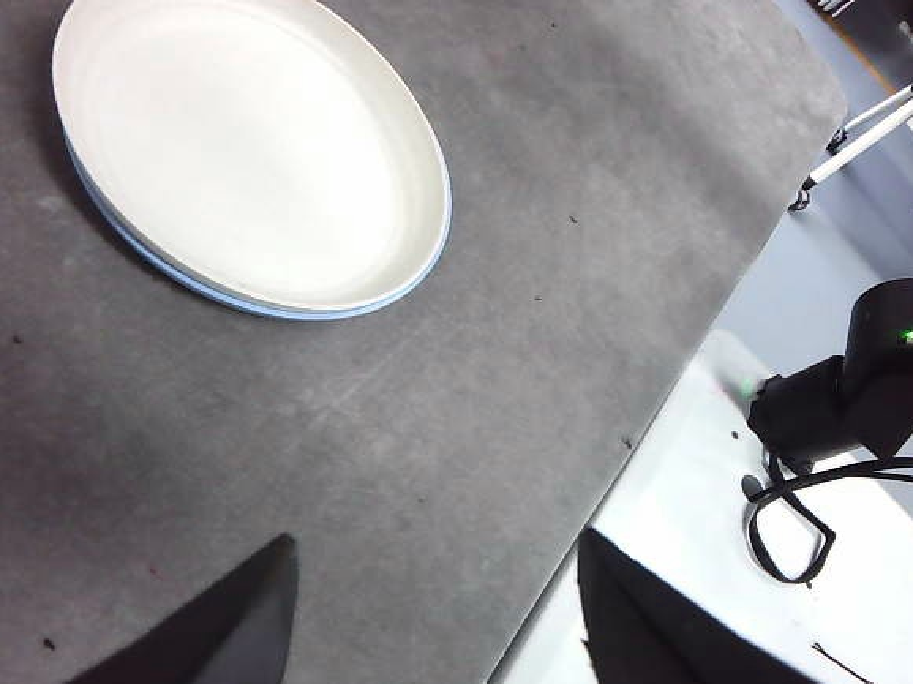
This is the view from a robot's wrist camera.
Given the gripper's current pointing direction, how far ahead of the fingertips is the white plate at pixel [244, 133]?
=> The white plate: 30.5 cm.
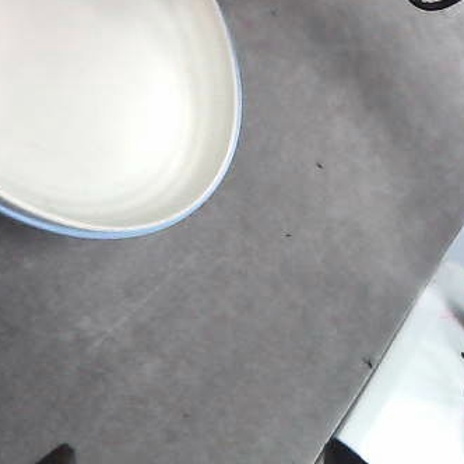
Given the gripper's current pointing direction, how far ahead of the fingertips is the white plate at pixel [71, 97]?
=> The white plate: 27.2 cm.
